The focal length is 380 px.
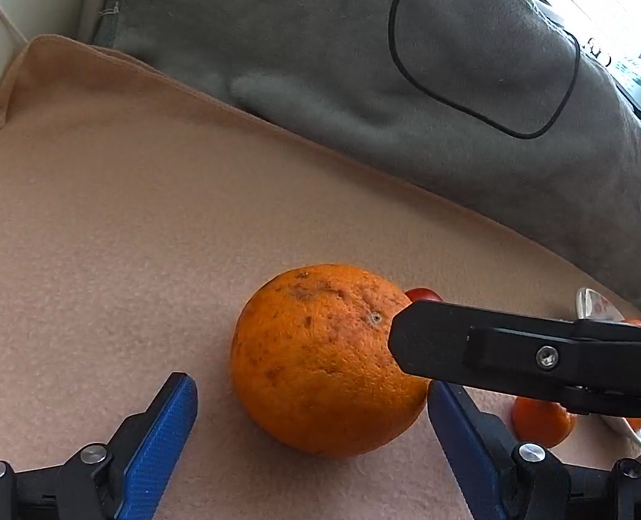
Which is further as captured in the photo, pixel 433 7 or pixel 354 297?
pixel 433 7

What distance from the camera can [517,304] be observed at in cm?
26.6

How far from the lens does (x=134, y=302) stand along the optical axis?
5.26 inches

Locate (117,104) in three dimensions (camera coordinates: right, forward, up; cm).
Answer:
(-12.7, 19.8, 10.0)

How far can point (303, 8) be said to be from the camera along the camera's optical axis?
0.673 feet

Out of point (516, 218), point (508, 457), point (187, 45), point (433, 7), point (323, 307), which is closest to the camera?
point (508, 457)

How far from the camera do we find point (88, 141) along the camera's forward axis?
6.95 inches

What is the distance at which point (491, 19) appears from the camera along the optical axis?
0.19 metres

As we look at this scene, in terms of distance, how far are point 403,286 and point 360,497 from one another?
0.12m

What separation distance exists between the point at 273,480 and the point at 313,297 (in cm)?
6.5

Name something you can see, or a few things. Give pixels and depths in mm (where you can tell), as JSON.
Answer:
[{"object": "beige cloth", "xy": [76, 239], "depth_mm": 137}, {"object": "large orange", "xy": [326, 361], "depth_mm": 101}, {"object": "small orange", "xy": [544, 422], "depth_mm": 162}, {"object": "black cable", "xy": [426, 91]}, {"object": "grey cushion", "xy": [320, 25], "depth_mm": 212}, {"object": "red tomato", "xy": [422, 295]}]

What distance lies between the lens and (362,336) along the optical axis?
0.11 m

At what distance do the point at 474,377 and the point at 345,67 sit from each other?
220 mm

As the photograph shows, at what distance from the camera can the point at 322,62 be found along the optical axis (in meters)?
0.23

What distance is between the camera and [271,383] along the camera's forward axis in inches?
4.00

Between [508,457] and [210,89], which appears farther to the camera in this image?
[210,89]

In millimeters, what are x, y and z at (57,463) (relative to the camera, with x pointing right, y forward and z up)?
(-81, 81, -61)

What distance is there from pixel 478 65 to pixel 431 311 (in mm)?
214
